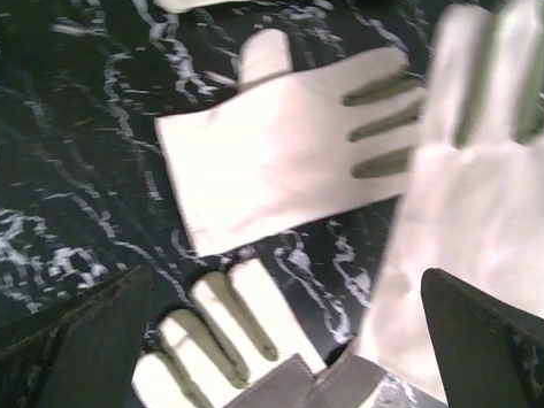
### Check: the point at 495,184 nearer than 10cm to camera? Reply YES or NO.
NO

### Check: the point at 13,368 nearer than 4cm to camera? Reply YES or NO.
NO

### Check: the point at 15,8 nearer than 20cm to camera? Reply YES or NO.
NO

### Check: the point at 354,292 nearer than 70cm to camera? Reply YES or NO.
YES

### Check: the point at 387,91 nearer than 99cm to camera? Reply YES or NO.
YES

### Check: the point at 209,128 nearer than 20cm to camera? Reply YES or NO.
NO

